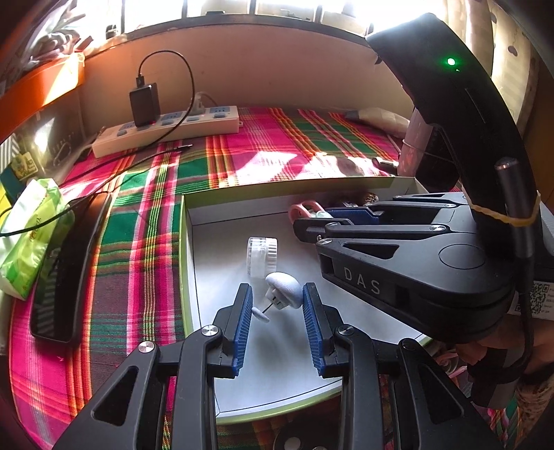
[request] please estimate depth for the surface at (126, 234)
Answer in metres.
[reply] 0.157 metres
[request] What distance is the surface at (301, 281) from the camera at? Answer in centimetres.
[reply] 14.8 centimetres
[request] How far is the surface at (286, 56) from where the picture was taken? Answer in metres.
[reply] 0.329 metres
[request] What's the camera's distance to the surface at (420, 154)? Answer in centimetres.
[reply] 20.9 centimetres
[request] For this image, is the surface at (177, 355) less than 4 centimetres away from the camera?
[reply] no
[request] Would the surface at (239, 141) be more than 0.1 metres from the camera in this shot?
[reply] yes
